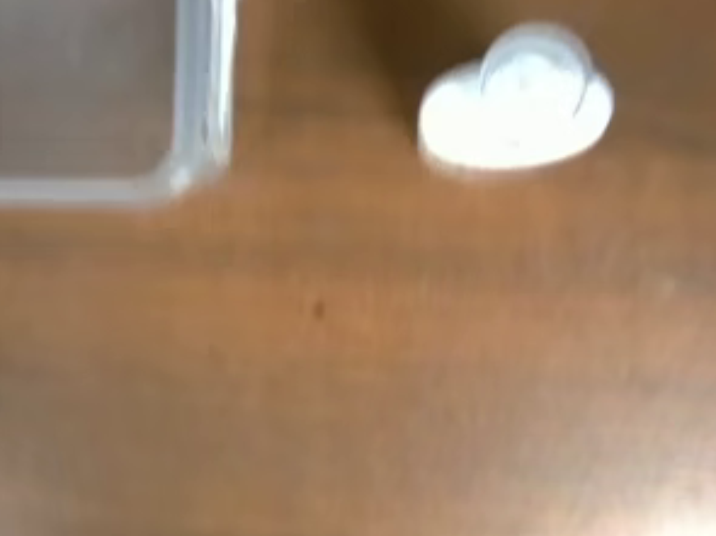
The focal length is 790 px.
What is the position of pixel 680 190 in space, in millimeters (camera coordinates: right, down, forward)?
(141, -34, 343)

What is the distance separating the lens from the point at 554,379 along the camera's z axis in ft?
1.160

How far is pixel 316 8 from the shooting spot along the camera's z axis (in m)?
0.346

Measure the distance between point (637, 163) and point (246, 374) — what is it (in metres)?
0.198

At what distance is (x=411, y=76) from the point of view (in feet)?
1.136

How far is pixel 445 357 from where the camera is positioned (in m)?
0.356

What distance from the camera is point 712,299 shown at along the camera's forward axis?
34.6 cm

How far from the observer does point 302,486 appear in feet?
1.200

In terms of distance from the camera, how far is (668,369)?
0.350 metres

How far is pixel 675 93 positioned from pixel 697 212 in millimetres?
53

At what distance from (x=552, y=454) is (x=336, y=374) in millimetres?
103

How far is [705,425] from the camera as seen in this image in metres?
0.351

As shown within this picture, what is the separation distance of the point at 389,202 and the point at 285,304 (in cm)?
6.6

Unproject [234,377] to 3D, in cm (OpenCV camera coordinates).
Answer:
(-5.7, 5.0, 36.4)

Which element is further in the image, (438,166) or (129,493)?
(129,493)

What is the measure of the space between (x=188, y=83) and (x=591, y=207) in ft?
0.617

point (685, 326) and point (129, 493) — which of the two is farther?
point (129, 493)

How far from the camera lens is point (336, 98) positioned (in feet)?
1.146

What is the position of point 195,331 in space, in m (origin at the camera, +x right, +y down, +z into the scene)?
(-0.074, 0.029, 0.363)

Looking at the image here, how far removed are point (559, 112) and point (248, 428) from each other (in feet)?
0.712
